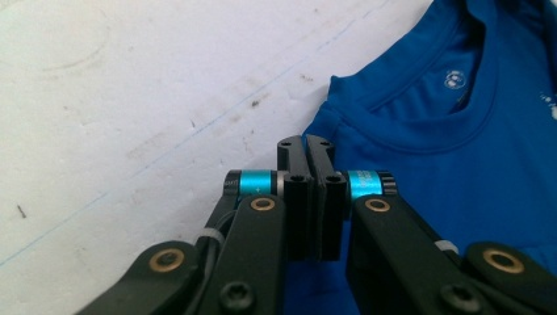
is the point at (427, 185) behind the point at (218, 21) depth-wise
Answer: no
depth of the point at (204, 93)
Report lengths in millimeters.
Answer: 131 mm
Give the depth of the point at (132, 89) relative to the camera. Report lengths in millimeters.
Answer: 126 mm
